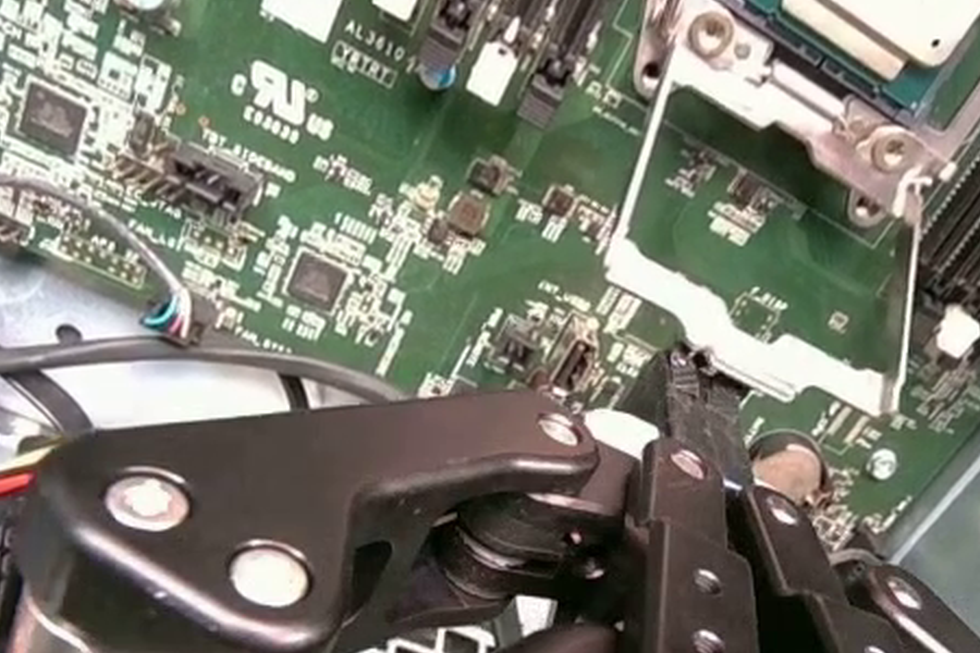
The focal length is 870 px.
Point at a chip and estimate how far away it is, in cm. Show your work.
Pixel: (51, 118)
Edge pixels: (39, 145), (65, 95)
Size in the image = sqrt((65 - 39)**2 + (145 - 95)**2) = 56 px
True size ~ 1.2 cm
Depth = focal length * true size / size in the image = 870 * 1.2 / 56 = 18.6 cm
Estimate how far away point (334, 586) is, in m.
0.073
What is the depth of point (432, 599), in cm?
11.0
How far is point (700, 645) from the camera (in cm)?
8.6
